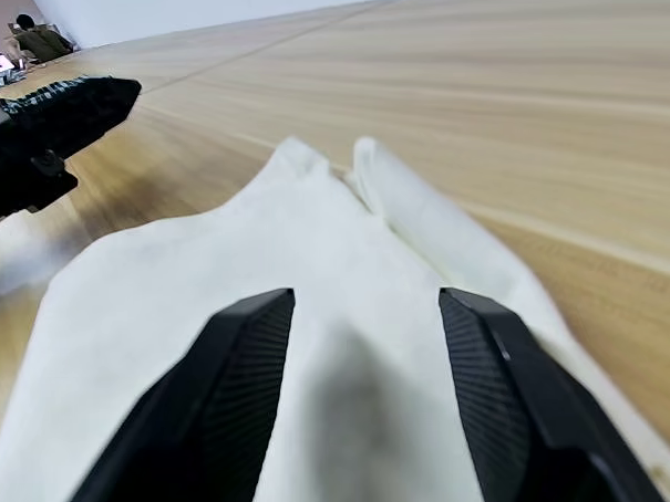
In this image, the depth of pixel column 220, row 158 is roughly 28.9 centimeters.
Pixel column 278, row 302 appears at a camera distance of 8.9 centimeters.
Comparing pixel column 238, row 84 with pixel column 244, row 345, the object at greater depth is pixel column 238, row 84.
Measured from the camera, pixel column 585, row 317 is 11.6 centimeters away.
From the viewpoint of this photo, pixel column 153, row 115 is 43.3 centimeters away.
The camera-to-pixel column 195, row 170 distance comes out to 28.4 centimeters.
